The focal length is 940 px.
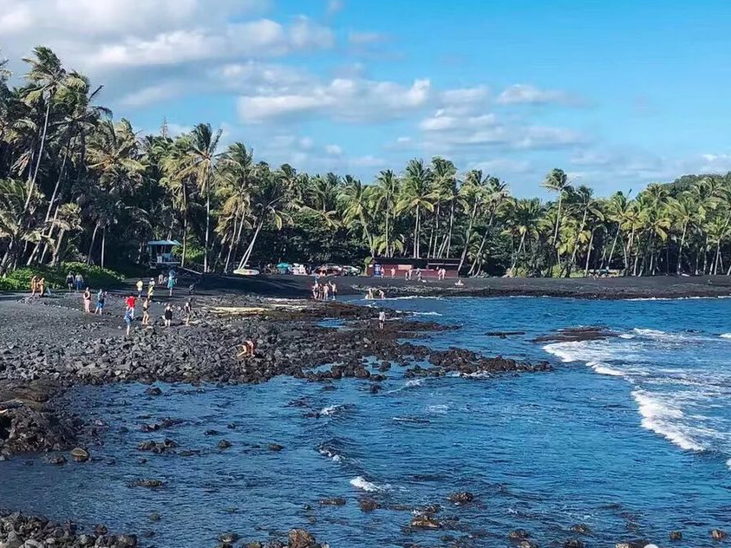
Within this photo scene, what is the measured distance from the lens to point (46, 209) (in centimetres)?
6978

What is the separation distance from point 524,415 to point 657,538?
12.3 m

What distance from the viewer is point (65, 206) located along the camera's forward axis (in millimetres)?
66053

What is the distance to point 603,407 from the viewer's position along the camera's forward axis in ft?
106

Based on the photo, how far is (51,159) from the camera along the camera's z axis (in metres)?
71.0

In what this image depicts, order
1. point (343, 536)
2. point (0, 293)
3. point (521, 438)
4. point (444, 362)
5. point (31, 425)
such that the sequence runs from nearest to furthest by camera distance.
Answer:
point (343, 536) → point (31, 425) → point (521, 438) → point (444, 362) → point (0, 293)

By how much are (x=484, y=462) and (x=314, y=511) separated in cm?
633

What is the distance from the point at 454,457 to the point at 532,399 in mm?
10097

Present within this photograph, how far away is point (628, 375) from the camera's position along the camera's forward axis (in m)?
40.2

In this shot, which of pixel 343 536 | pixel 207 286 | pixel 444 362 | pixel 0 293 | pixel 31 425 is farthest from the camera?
pixel 207 286

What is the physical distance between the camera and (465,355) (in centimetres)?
4283

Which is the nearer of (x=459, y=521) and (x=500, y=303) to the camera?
(x=459, y=521)

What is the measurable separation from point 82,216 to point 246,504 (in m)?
58.5

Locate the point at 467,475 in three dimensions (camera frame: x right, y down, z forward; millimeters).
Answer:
(2394, 4736, 22124)

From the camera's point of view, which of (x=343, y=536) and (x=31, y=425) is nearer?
(x=343, y=536)

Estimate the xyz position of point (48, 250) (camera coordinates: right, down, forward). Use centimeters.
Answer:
(-2452, -185, 7131)

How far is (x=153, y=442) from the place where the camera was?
23.0m

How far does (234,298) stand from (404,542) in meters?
53.2

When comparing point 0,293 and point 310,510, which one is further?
point 0,293

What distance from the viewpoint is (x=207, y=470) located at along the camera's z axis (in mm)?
21347

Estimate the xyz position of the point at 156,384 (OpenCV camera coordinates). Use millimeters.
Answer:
(-7232, 3828, 32026)

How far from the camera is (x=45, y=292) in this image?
56847 mm

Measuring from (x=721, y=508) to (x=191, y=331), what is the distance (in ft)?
100
